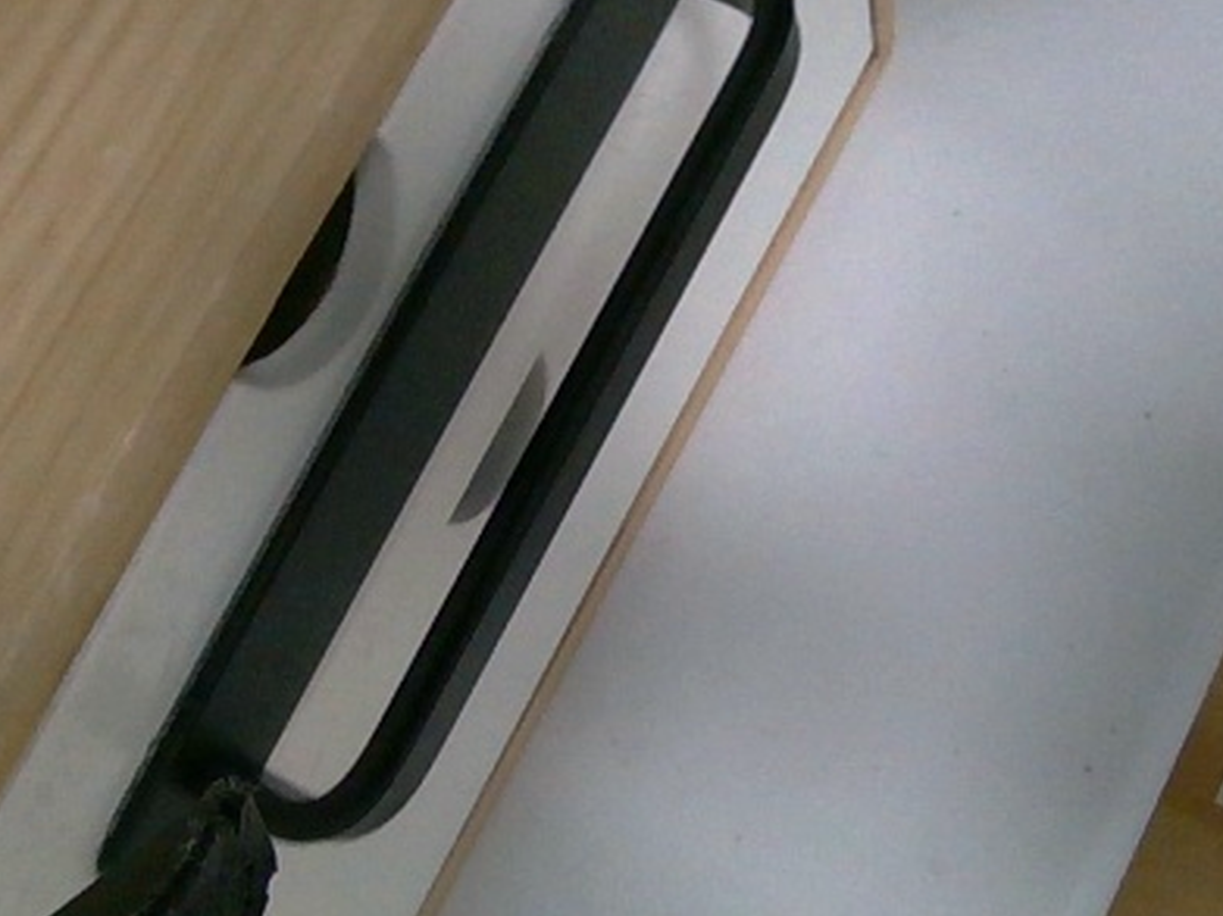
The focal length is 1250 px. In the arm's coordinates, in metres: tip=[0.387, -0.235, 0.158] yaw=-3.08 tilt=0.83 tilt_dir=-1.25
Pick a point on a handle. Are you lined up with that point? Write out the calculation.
Handle: pixel (586, 398)
Going straight down, the gripper lands at: (895, 862)
Gap right in the image ≈ -0.038 m
Gap up in the image ≈ 0.067 m
Image right, in the arm's axes = (cos(yaw), sin(yaw)) = (cos(-3.08), sin(-3.08)) = (-0.998, -0.062)
Image up, in the arm's axes = (-sin(yaw), cos(yaw)) = (0.062, -0.998)
Move = gap right · image right + gap up · image up = -0.038 · (-0.998, -0.062) + 0.067 · (0.062, -0.998) = (0.042, -0.065) m
Target = tip + move = (0.387, -0.235) + (0.042, -0.065) = (0.429, -0.300) m
Length of the move = √(0.042² + (-0.065)²) = 0.077 m
Lined up (within 0.02 m)? 0.077 ≥ 0.02, so no
